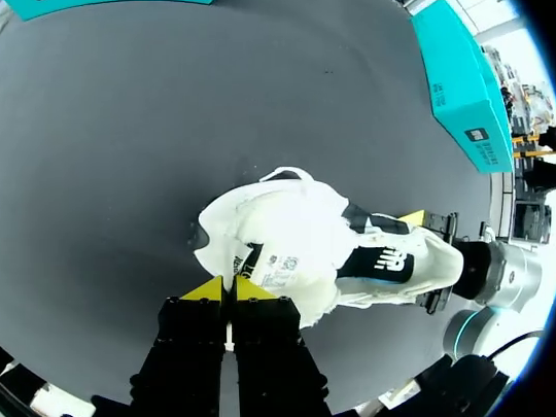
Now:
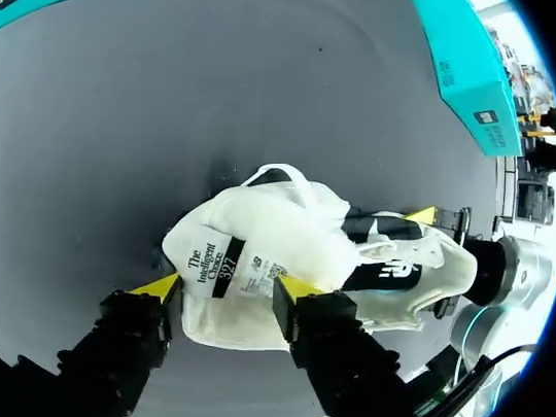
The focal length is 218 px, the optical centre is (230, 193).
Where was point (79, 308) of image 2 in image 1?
[96, 290]
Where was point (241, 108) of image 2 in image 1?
[261, 118]
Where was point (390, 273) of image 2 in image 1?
[384, 266]
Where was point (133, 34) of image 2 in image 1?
[171, 46]
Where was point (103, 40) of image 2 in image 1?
[143, 47]
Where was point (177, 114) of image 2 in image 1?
[208, 119]
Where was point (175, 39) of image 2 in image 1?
[208, 55]
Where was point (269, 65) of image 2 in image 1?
[284, 84]
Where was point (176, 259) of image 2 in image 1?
[210, 231]
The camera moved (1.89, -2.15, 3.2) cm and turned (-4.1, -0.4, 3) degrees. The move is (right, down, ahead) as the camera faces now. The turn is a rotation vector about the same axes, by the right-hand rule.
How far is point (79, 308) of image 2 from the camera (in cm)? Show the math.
Match in image 1: (96, 290)
Lens distortion: too large to triangulate
Estimated depth ~ 16.4 cm
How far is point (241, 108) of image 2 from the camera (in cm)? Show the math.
Match in image 1: (261, 118)
Lens distortion: small
Without the rotation = (261, 118) rotated by (4.1, 0.4, -3) degrees = (259, 98)
Parallax in x = 259 - 241 = 18 px
Pixels from centre = 259 - 230 = 29 px
Depth = (focal length * move right - pixels from centre * move ahead) / parallax = (218 * 1.89 - 29 * 3.2) / 18 = (412.02 - 92.8) / 18 = 319.22 / 18 = 17.7 cm
